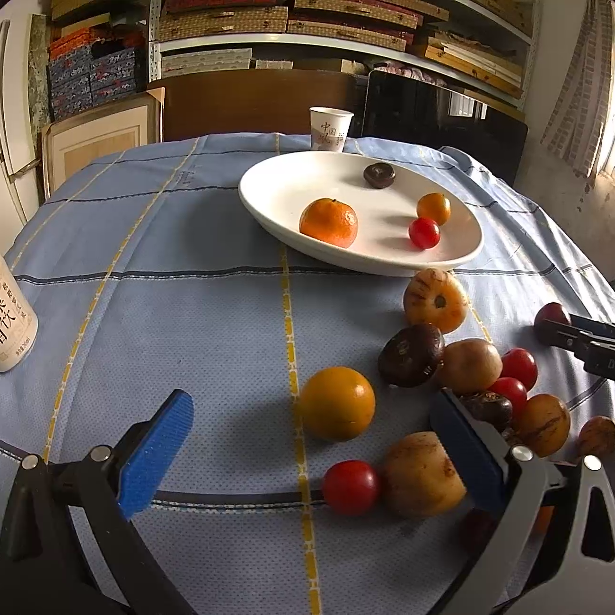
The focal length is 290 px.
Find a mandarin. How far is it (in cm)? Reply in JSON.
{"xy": [329, 223], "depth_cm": 20.9}
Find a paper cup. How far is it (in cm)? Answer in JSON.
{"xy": [330, 129], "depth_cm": 40.1}
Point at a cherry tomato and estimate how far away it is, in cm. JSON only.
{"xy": [423, 233], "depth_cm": 24.8}
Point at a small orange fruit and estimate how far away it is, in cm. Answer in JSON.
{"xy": [433, 208], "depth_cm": 27.7}
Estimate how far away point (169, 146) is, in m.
0.457
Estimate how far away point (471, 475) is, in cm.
6.9
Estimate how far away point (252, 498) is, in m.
0.119
